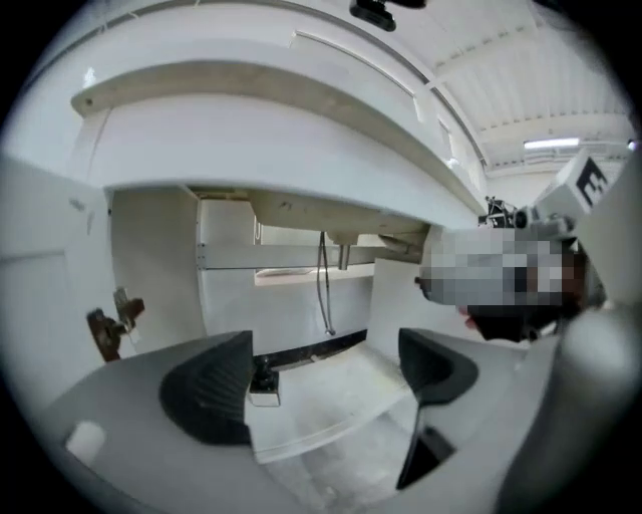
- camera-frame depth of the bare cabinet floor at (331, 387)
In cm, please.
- Depth: 34.9 cm.
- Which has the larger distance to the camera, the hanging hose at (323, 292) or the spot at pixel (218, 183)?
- Probably the hanging hose at (323, 292).
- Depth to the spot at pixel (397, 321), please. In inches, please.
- It's 17.0 in away.
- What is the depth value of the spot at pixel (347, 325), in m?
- That's 0.787 m.
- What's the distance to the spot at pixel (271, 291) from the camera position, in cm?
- 57.1 cm from the camera.
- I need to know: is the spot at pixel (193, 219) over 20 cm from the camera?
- Yes
